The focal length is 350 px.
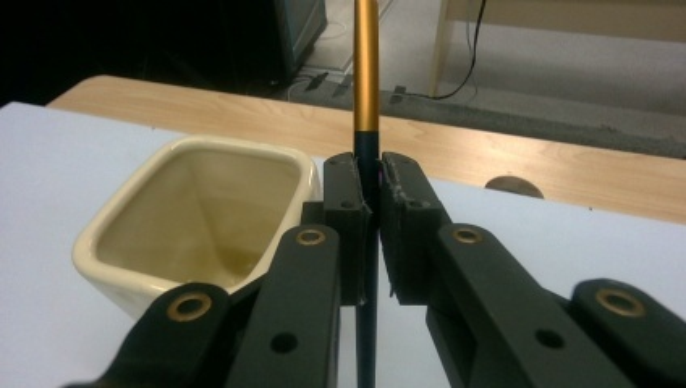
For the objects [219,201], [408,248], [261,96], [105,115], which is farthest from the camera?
[261,96]

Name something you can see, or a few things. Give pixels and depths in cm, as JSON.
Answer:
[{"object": "cream square cup", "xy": [194, 219], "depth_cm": 19.7}, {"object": "thin stick", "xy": [366, 65], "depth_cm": 10.4}]

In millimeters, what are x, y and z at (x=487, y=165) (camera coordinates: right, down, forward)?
(137, -26, 331)

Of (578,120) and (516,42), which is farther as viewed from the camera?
(516,42)

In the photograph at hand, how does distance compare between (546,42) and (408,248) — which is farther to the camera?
(546,42)

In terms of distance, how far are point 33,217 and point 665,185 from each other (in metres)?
0.54

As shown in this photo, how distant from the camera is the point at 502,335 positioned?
1.91 inches

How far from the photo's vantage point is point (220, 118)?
0.40 m

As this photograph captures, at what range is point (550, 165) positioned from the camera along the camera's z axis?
32.6 centimetres

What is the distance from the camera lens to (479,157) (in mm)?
339

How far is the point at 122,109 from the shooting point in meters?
0.42

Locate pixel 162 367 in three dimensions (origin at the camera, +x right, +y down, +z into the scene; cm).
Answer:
(-2.3, 2.2, 4.5)

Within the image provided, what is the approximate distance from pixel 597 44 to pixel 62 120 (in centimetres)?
230.1

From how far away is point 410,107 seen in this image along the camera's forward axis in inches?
62.17

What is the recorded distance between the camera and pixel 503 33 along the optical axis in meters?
1.98

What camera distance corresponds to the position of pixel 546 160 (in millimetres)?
330

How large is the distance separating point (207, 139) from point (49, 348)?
0.17 m

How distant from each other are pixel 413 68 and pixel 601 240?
1689mm
